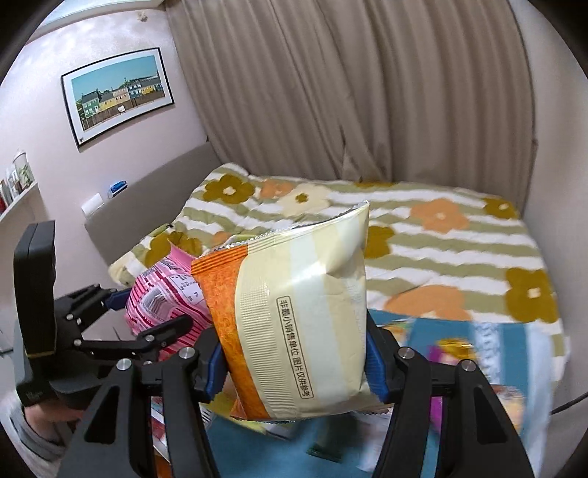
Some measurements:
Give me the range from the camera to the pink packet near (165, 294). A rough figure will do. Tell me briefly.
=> The depth is 172 millimetres.
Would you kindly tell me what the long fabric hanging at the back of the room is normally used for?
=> Covering a window
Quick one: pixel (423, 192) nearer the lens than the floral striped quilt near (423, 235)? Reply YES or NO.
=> NO
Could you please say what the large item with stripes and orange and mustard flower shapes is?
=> A floral striped quilt
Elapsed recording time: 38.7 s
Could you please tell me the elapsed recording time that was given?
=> The elapsed recording time given was 38.7 s.
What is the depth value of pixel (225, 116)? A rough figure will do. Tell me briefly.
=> It's 1343 millimetres away.
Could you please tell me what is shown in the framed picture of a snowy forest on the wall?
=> The framed picture actually shows a row of colourful houses, not a snowy forest.
